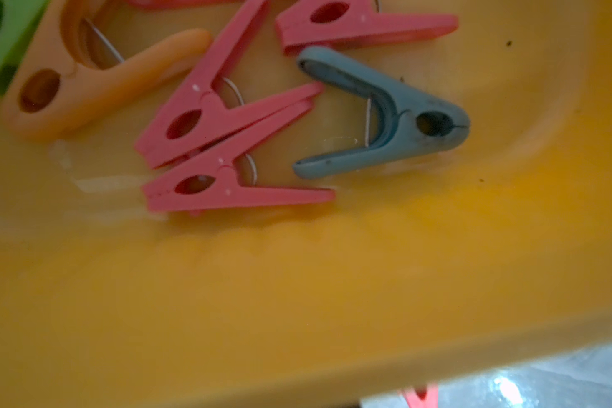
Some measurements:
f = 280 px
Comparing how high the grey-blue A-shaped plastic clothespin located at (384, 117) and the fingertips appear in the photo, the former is higher.
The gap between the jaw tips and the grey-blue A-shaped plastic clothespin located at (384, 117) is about 7.3cm.
